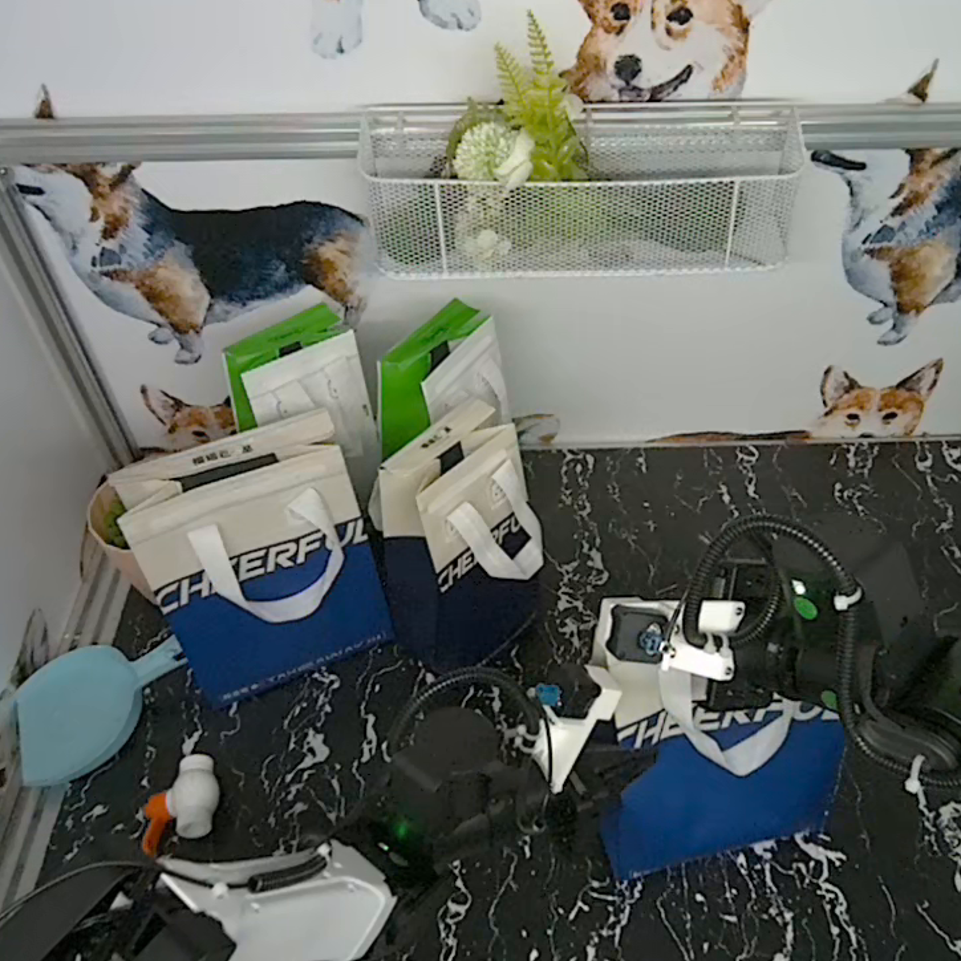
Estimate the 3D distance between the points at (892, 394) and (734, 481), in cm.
23.0
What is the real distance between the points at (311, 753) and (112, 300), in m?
0.55
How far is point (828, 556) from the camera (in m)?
0.52
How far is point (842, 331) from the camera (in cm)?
115.9
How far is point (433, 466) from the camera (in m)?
0.85
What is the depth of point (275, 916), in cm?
53.4
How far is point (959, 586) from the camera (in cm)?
110.9
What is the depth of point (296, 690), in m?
1.02
